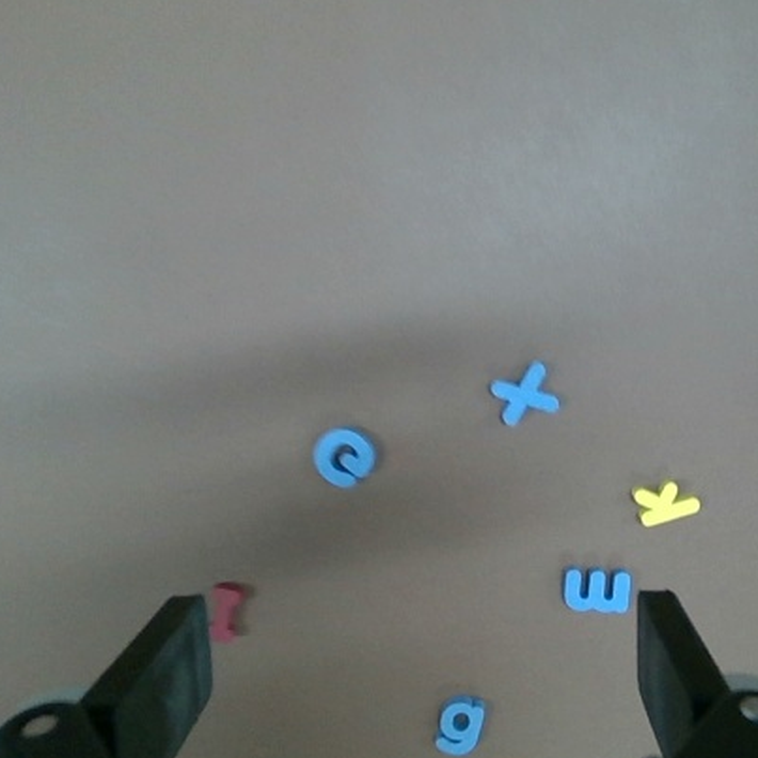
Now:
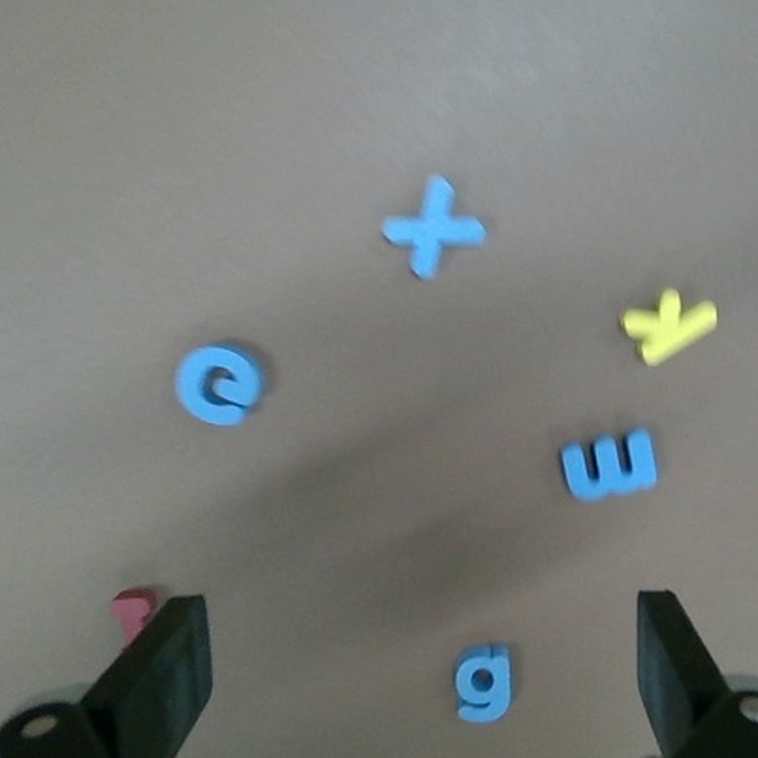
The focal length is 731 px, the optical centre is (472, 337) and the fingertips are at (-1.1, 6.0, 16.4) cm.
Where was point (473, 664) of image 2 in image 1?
[457, 708]
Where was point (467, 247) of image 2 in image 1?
[543, 412]
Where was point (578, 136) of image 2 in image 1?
[638, 360]
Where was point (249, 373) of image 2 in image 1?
[368, 455]
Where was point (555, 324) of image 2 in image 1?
[587, 481]
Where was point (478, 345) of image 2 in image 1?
[531, 480]
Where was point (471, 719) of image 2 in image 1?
[444, 750]
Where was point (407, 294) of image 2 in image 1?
[493, 433]
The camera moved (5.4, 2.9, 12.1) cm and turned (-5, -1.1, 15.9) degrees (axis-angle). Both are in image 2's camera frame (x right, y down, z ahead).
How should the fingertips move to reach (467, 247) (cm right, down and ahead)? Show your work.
Same point in image 1: (543, 412)
Lens distortion: small
Corrected for the turn = (543, 412) rotated by (5, 1.1, -15.9) degrees = (566, 325)
Disparity in x = 566 − 467 = 99 px
Pixels from centre = 566 − 472 = 94 px
Depth = (focal length × move right − pixels from centre × move ahead) ÷ disparity = (731 × 5.4 − 94 × 12.1) ÷ 99 = (3947.4 − 1137.4) ÷ 99 = 2810 ÷ 99 = 28.4 cm
Right of the camera = (x − centre x) × depth ÷ focal length = (467 − 472) × 28.4 ÷ 731 = -0.2 cm
Down from the camera = (y − centre y) × depth ÷ focal length = (247 − 337) × 28.4 ÷ 731 = -3.5 cm
Offset = (right, down, depth) − fingertips = (-0.2, -3.5, 28.4) − (-1.1, 6.0, 16.4) = (0.9, -9.5, 12.0) cm
Between the fingers? no
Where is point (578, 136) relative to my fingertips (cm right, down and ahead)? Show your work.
Same point in image 1: (638, 360)
Lens distortion: small
Corrected for the turn = (638, 360) rotated by (5, 1.1, -15.9) degrees = (644, 248)
Disparity in y = 248 − 136 = 112 px
Pixels from centre = 248 − 337 = -89 px
Depth = (focal length × move down − pixels from centre × move ahead) ÷ disparity = (731 × 2.9 − (-89) × 12.1) ÷ 112 = (2119.9 − (-1076.9)) ÷ 112 = 3196.8 ÷ 112 = 28.5 cm
Right of the camera = (x − centre x) × depth ÷ focal length = (578 − 472) × 28.5 ÷ 731 = 4.1 cm
Down from the camera = (y − centre y) × depth ÷ focal length = (136 − 337) × 28.5 ÷ 731 = -7.8 cm
Offset = (right, down, depth) − fingertips = (4.1, -7.8, 28.5) − (-1.1, 6.0, 16.4) = (5.2, -13.8, 12.1) cm
Between the fingers? no
